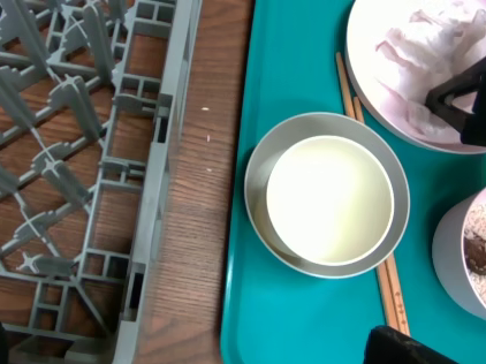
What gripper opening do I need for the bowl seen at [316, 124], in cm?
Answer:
Around 12 centimetres
